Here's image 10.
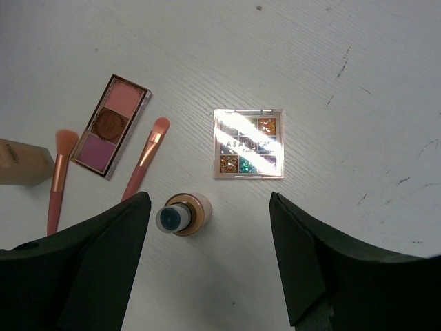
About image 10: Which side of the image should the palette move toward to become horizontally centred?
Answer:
right
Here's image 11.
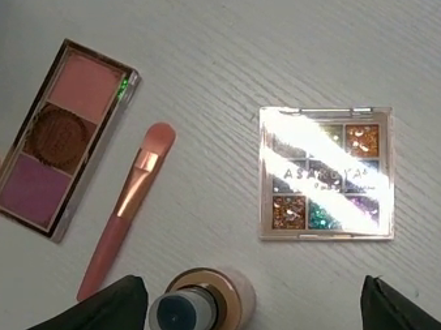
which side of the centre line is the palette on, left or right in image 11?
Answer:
right
